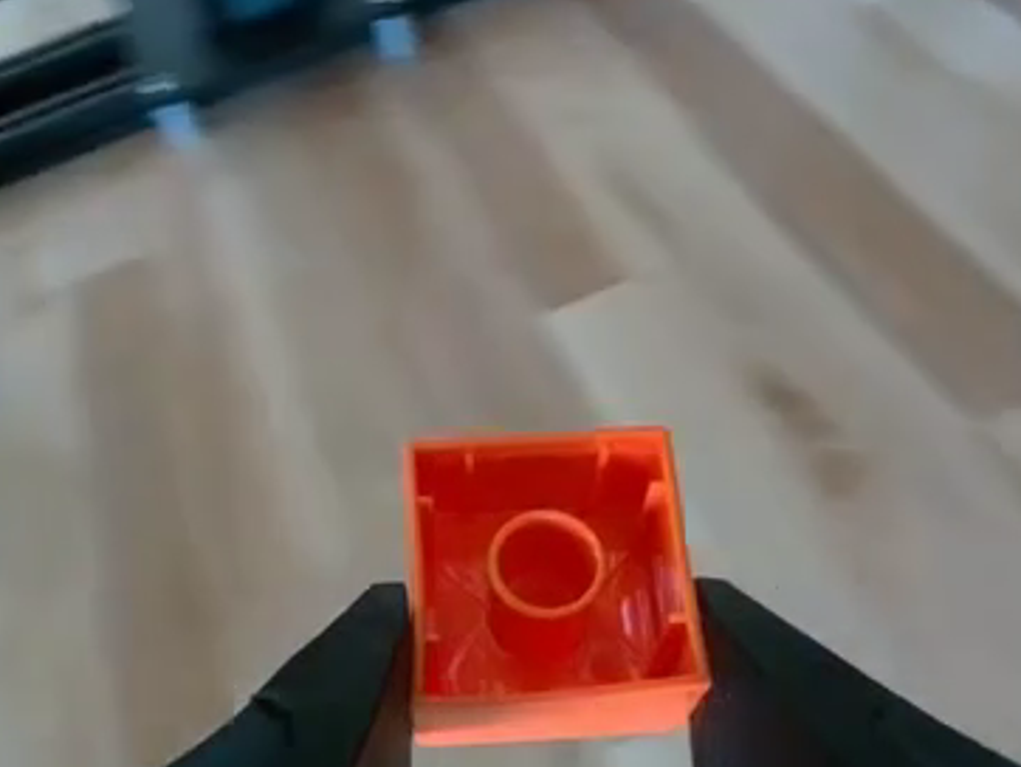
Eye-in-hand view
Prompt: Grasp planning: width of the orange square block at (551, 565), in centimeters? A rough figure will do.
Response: ~3 cm

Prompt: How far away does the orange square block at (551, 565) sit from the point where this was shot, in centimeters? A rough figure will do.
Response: ~10 cm

